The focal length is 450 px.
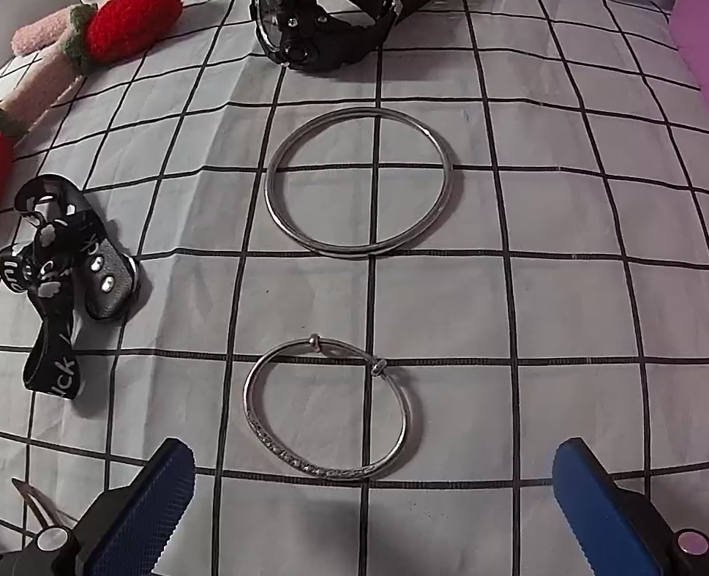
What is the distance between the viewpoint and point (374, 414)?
0.136 metres

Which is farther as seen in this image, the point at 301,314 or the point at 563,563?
the point at 301,314

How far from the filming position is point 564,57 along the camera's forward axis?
0.194 m

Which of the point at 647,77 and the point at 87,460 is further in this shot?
the point at 647,77

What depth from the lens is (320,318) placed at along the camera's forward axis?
15.1cm

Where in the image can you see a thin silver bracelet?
(328, 413)

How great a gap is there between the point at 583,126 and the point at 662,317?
3.59 inches

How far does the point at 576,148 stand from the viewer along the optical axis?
169 mm

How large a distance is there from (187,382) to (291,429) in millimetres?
41

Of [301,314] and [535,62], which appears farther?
[535,62]

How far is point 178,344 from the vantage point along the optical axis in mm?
151

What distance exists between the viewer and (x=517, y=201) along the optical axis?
0.528ft

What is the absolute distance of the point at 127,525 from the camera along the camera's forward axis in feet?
0.236

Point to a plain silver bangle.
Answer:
(359, 182)

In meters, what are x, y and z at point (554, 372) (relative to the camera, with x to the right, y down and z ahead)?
(0.065, 0.026, 0.134)

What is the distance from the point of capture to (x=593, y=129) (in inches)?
6.81

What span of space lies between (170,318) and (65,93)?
20.1cm

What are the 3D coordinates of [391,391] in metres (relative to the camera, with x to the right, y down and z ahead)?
(0.012, 0.032, 0.138)

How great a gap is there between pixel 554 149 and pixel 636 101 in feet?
0.222
